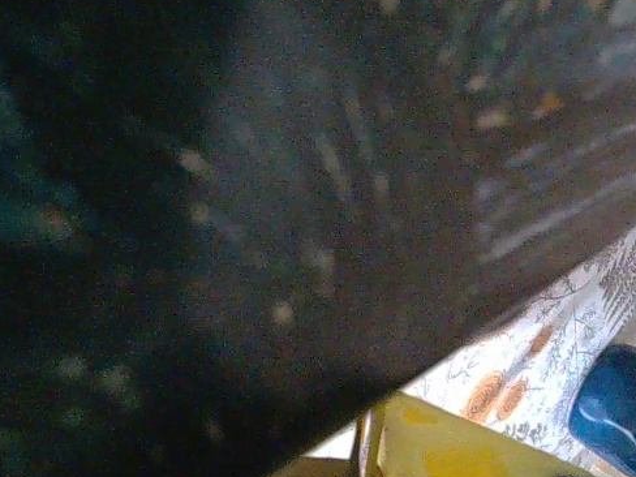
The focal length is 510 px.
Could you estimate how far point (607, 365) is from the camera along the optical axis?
38.0cm

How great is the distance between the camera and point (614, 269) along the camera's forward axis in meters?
0.337

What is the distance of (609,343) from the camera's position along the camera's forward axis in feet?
1.294

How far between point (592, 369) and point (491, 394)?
15.1 centimetres

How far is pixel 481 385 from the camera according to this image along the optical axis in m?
0.263

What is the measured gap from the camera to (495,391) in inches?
10.99

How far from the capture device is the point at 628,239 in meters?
0.332

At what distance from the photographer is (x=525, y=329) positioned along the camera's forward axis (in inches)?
10.79

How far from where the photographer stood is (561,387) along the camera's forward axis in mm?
355

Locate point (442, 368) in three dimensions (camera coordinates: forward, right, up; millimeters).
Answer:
(227, 54, -57)

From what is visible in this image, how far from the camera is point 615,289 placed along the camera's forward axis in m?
0.355

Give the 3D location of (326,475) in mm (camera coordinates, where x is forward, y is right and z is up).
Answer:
(83, 1, -39)

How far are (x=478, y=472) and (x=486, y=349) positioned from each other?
0.189m

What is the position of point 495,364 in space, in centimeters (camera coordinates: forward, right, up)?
(26.4, 9.0, -6.4)

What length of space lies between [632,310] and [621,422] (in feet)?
0.298
